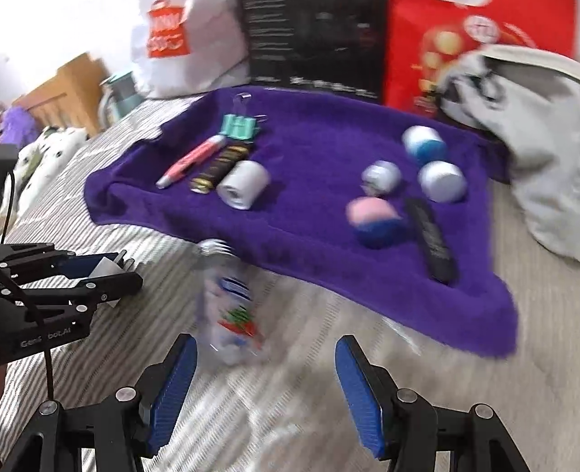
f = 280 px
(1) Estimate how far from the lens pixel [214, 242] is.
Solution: 18.1 centimetres
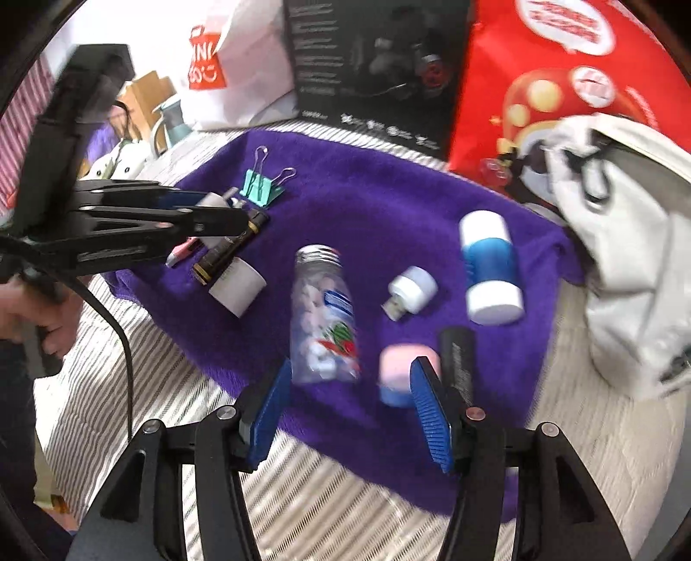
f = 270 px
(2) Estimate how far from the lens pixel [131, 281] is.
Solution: 16.0 centimetres
